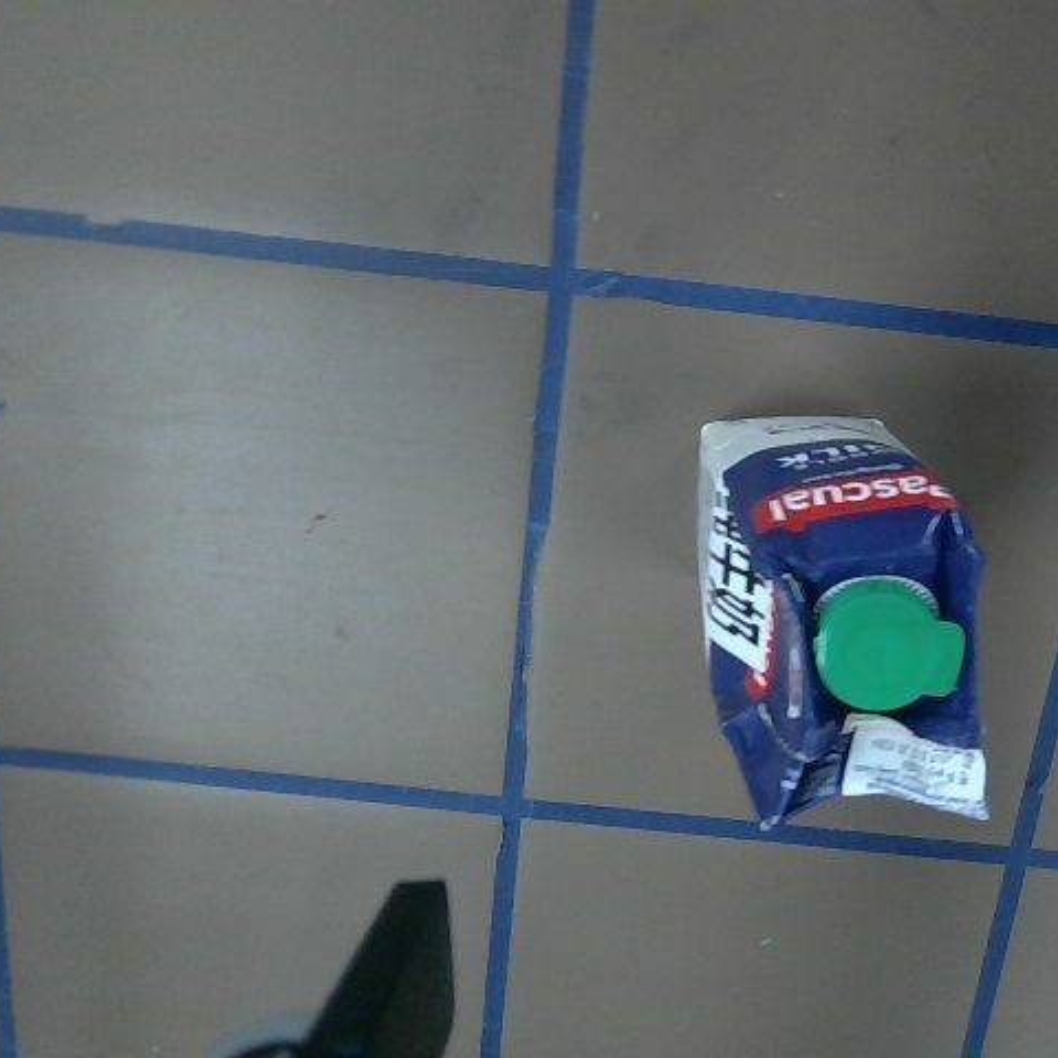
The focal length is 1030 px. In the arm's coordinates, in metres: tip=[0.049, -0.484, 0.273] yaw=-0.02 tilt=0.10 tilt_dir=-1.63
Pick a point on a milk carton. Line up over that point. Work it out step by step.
Milk carton: at (849, 640)
Going straight down, the gripper lands at: (718, 598)
Error right in the image ≈ 0.030 m
Error up in the image ≈ 0.011 m, after correcting for the viewing angle (in raw pixels, the point is below the landing spot)
Image right, in the arm's axes = (cos(yaw), sin(yaw)) = (cos(-0.02), sin(-0.02)) = (1.000, -0.020)
Image up, in the arm's axes = (-sin(yaw), cos(yaw)) = (0.020, 1.000)
Move = error right × image right + error up × image up = 0.030 × (1.000, -0.020) + 0.011 × (0.020, 1.000) = (0.030, 0.010) m
New position = tip + move = (0.049, -0.484) + (0.030, 0.010) = (0.079, -0.474) m
Distance to move = √(0.030² + 0.010²) = 0.032 m
Lined up already (within 0.02 m)? 0.032 ≥ 0.02, so no
